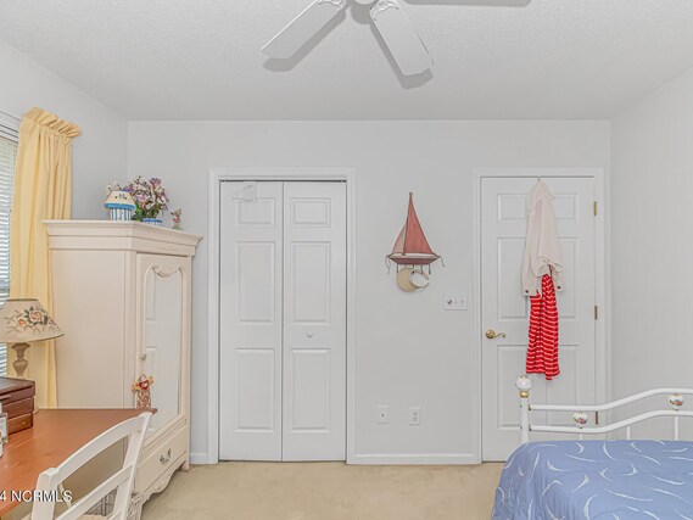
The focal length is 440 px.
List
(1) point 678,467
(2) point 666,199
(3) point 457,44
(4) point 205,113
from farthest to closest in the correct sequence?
(4) point 205,113
(2) point 666,199
(3) point 457,44
(1) point 678,467

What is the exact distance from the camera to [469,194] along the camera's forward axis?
10.2 feet

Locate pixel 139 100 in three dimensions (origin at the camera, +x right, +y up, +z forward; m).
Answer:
(-1.31, 1.01, 2.77)

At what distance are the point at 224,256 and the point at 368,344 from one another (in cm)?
122

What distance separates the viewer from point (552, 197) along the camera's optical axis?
306 centimetres

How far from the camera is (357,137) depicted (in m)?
3.12

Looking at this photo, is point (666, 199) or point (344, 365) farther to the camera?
point (344, 365)

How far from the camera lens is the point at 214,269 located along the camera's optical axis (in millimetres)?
3146

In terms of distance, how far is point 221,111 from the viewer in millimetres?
2954

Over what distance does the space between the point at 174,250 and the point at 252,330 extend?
2.70 ft

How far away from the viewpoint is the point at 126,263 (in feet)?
7.50

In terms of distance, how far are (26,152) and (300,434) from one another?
2.40 m

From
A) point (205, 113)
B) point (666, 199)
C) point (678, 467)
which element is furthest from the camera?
point (205, 113)

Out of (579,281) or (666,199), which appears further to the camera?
(579,281)

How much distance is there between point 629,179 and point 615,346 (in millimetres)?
1144

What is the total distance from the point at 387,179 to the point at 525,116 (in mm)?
1040

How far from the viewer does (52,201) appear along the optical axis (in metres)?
2.31

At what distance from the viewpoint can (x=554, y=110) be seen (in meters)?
2.89

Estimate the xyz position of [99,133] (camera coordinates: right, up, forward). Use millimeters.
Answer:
(-1591, 815, 2819)

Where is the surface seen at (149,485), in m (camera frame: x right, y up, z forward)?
(-1.12, -1.28, 2.47)

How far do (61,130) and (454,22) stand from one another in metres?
2.10

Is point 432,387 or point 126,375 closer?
point 126,375

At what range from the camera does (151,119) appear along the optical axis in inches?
123
